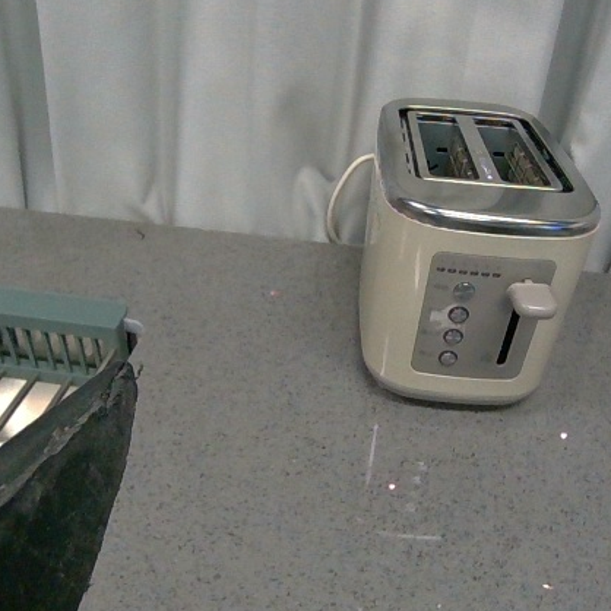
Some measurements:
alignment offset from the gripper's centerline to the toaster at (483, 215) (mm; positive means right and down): [+96, +87]
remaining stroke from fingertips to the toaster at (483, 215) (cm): 26.6
